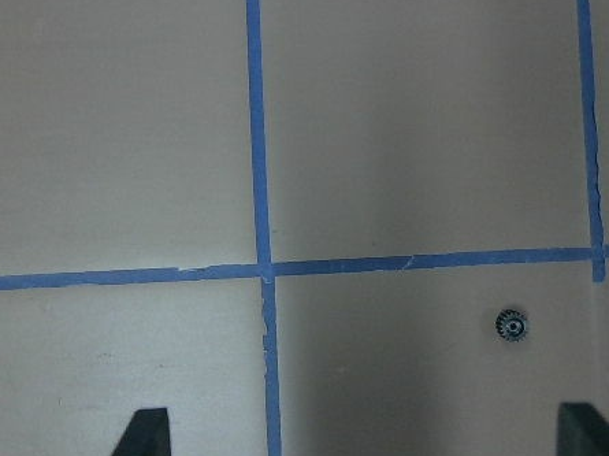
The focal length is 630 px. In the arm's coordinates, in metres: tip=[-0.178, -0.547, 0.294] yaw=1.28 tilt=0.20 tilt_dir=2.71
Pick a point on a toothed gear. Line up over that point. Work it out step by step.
Toothed gear: at (512, 325)
Going straight down, the gripper lands at: (320, 306)
Gap right in the picture ≈ 0.138 m
Gap up in the picture ≈ -0.016 m
Picture right, in the arm's axes = (cos(yaw), sin(yaw)) = (cos(1.28), sin(1.28)) = (0.287, 0.958)
Picture up, in the arm's axes = (-sin(yaw), cos(yaw)) = (-0.958, 0.287)
Move = gap right × picture right + gap up × picture up = 0.138 × (0.287, 0.958) + (-0.016) × (-0.958, 0.287) = (0.055, 0.128) m
New position = tip + move = (-0.178, -0.547) + (0.055, 0.128) = (-0.123, -0.419) m
Length of the move = √(0.055² + 0.128²) = 0.139 m
Already lined up (within 0.02 m)? 0.139 ≥ 0.02, so no
